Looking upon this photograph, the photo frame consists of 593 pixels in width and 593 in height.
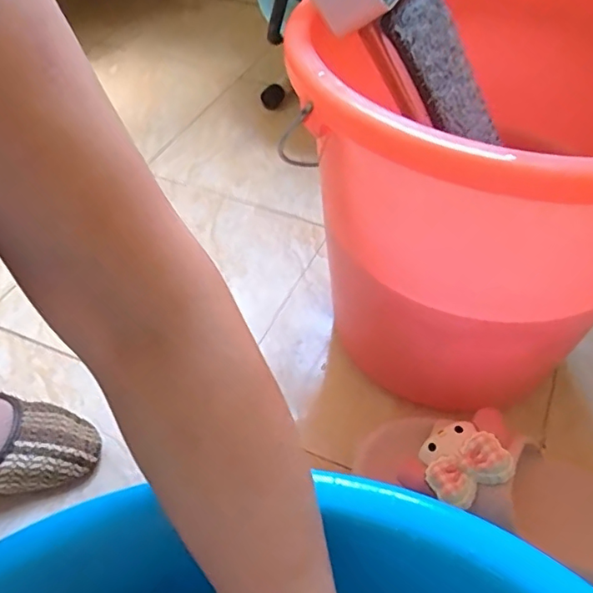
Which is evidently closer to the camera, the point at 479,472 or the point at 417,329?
the point at 479,472

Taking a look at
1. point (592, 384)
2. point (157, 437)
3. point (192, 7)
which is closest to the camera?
point (157, 437)

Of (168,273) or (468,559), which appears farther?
(468,559)

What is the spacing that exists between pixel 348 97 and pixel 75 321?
0.195 meters

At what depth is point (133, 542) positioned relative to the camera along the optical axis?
0.978ft

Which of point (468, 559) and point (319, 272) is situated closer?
point (468, 559)

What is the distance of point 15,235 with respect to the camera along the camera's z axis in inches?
7.54

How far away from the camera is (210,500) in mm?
230

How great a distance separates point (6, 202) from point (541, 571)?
285 millimetres

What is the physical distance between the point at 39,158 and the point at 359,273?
29.1cm

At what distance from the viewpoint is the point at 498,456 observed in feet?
1.204

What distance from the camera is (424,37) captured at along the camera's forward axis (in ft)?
1.249

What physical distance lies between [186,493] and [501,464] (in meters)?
0.233

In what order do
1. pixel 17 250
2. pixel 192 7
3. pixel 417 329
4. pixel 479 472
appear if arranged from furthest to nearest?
1. pixel 192 7
2. pixel 417 329
3. pixel 479 472
4. pixel 17 250

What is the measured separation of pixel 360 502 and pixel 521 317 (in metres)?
0.178

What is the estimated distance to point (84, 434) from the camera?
483mm

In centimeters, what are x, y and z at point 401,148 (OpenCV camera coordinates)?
(5.7, -7.8, 28.9)

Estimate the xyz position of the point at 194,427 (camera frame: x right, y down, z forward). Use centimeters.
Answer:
(-4.2, 5.5, 22.2)

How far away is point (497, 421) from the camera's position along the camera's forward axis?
1.299 feet

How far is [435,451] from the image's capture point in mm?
393

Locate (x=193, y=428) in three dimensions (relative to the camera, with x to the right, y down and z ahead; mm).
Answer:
(-42, 55, 222)

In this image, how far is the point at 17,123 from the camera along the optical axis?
165 millimetres

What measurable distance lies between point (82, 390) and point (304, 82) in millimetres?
378
